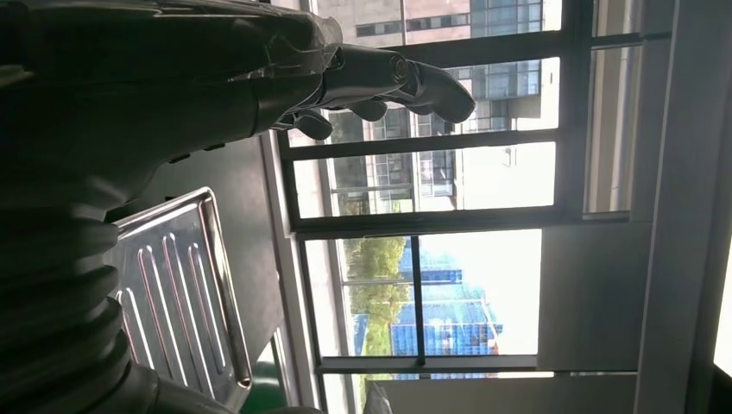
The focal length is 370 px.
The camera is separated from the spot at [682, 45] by 2.09m.
